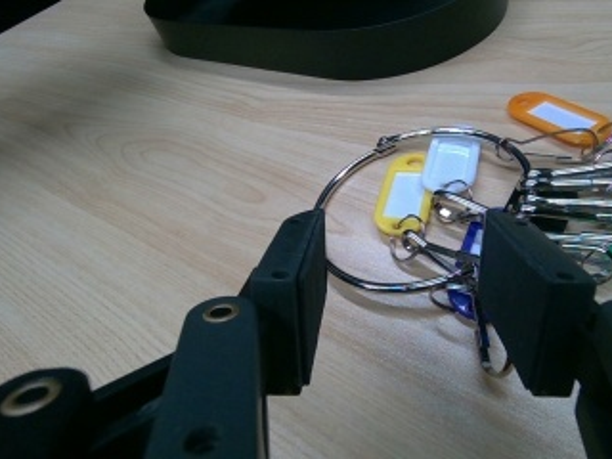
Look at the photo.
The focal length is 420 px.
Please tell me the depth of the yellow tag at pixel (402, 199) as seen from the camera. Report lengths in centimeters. 16.8 cm
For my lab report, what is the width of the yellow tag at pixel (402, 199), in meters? 0.020 m
